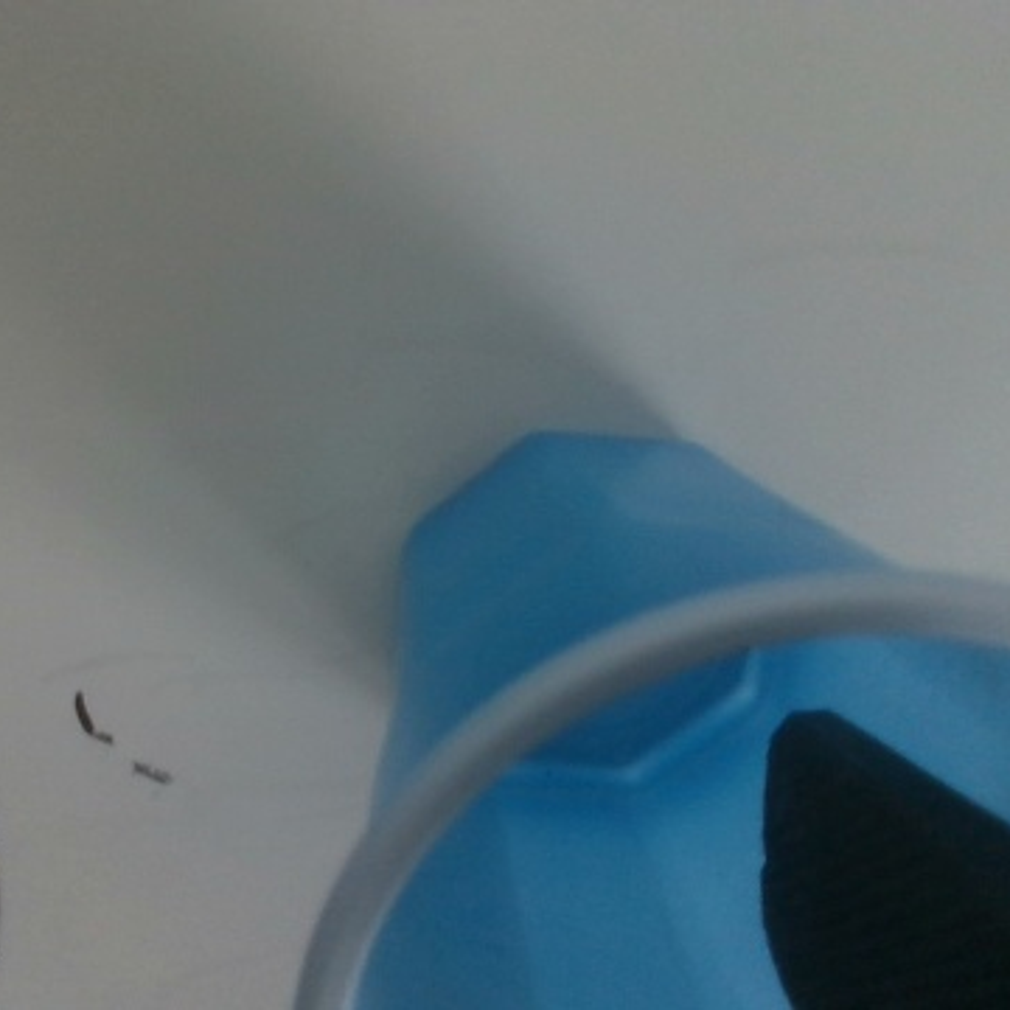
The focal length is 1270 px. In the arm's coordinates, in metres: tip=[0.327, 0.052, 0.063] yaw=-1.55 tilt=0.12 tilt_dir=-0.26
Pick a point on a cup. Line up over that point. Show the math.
Cup: pixel (573, 607)
Where the gripper would land: (371, 633)
Error right in the image ≈ 0.025 m
Error up in the image ≈ 0.004 m
Image right, in the arm's axes = (cos(yaw), sin(yaw)) = (cos(-1.55), sin(-1.55)) = (0.021, -1.000)
Image up, in the arm's axes = (-sin(yaw), cos(yaw)) = (1.000, 0.021)
Move = error right × image right + error up × image up = 0.025 × (0.021, -1.000) + 0.004 × (1.000, 0.021) = (0.005, -0.025) m
Target = tip + move = (0.327, 0.052) + (0.005, -0.025) = (0.332, 0.027) m
Distance to move = √(0.005² + (-0.025)²) = 0.025 m
Lined up before the move (within 0.02 m)? 0.025 ≥ 0.02, so no
